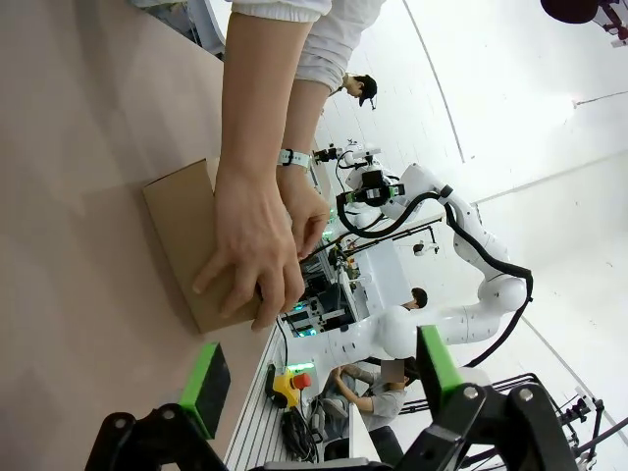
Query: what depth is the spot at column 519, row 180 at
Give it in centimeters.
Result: Roughly 390.1 centimeters
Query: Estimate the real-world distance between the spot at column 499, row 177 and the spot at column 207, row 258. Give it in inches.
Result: Roughly 173.0 inches
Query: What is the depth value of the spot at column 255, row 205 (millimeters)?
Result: Roughly 334 millimeters
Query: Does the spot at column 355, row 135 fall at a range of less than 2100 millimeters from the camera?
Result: No
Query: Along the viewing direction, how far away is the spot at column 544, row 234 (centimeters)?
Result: Roughly 397.7 centimeters
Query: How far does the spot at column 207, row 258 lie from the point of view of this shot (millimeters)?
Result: Roughly 364 millimeters
